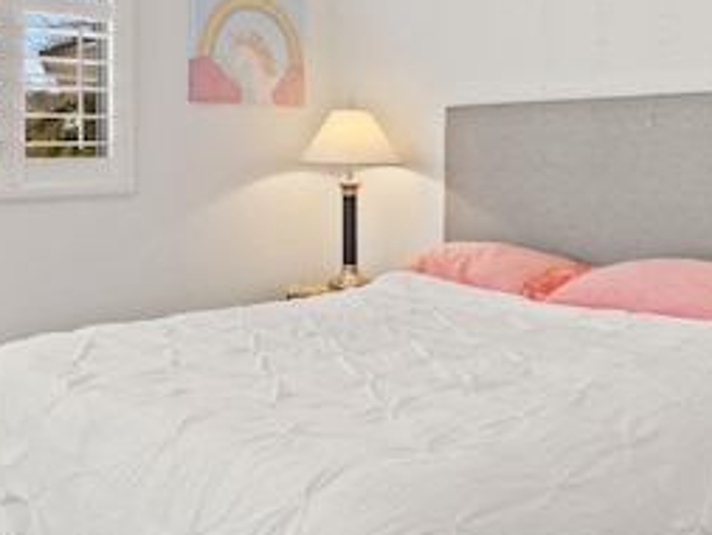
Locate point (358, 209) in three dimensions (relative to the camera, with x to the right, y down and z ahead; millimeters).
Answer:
(9, -280, 4336)

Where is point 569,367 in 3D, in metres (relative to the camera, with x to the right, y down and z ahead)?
(0.50, 0.23, 2.25)

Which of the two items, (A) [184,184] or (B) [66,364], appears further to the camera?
(A) [184,184]

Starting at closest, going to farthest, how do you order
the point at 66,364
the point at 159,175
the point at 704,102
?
the point at 66,364 → the point at 704,102 → the point at 159,175

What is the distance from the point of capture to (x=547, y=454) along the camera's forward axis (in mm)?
1686

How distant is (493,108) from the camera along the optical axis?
3657 mm

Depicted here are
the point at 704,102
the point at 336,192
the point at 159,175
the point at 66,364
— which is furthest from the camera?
the point at 336,192

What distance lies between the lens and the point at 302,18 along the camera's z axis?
415 cm

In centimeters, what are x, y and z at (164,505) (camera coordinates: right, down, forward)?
(-34, 41, 165)

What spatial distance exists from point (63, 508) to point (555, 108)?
2.33 m

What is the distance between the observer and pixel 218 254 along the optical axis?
3.93 m

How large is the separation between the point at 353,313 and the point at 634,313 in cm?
84

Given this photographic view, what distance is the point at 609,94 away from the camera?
11.1 ft

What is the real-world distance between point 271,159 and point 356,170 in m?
0.41

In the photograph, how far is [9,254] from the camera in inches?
128

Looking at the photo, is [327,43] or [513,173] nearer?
[513,173]

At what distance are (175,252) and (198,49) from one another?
84 cm

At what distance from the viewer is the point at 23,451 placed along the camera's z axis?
202 centimetres

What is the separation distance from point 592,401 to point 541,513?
0.48 meters

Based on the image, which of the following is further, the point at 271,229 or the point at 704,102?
the point at 271,229

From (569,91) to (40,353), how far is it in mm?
2197

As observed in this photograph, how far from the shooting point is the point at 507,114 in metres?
3.60

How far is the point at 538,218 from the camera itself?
3.53 meters
